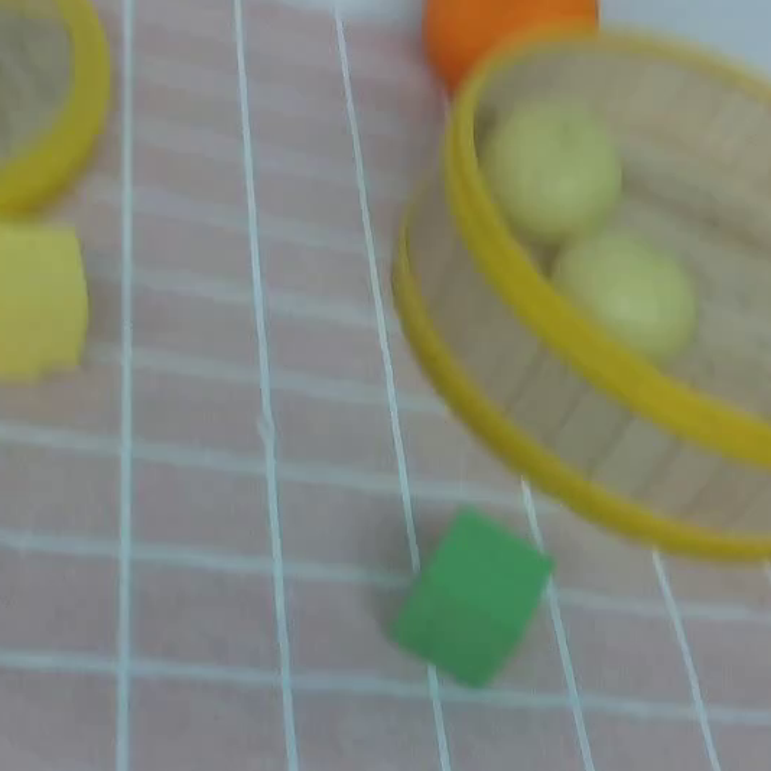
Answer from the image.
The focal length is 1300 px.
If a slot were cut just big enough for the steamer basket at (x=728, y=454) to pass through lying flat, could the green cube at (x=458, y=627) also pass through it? yes
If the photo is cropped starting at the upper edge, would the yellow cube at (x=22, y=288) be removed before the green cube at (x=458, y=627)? yes
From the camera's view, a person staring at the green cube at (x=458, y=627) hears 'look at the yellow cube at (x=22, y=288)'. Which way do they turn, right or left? left
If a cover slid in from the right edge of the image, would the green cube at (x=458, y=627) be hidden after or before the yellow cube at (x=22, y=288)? before
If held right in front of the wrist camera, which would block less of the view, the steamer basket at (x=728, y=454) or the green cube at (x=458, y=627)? the green cube
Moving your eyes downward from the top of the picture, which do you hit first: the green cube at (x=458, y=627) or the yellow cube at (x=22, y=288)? the yellow cube
